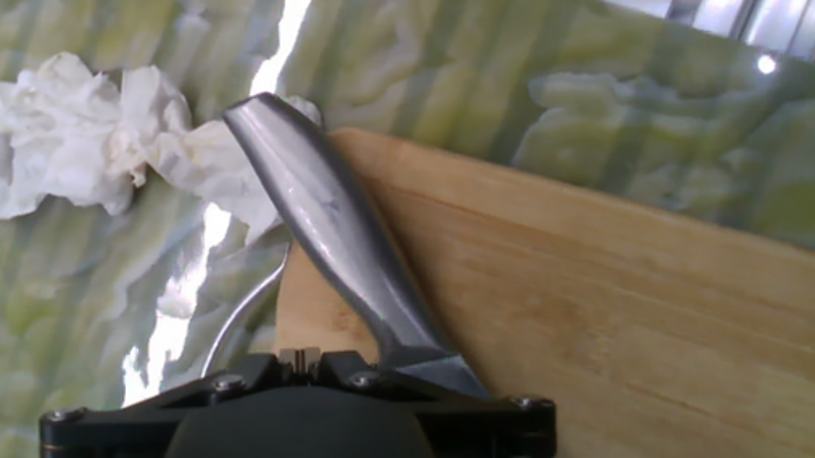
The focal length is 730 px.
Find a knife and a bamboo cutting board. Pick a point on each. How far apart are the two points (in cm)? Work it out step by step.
Knife: pixel (311, 184), depth ≈ 26.8 cm
Bamboo cutting board: pixel (622, 310), depth ≈ 24.5 cm
Difference in the image plane ≈ 11.2 cm
Depth difference = 26.8 - 24.5 = 2.3 cm
Distance = √(difference in the image plane² + depth difference²) = √(11.2² + 2.3²) = 11.4 cm
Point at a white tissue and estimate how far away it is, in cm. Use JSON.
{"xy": [57, 134], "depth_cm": 33.8}
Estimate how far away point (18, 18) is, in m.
0.370
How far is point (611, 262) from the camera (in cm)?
24.8
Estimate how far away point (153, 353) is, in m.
0.330
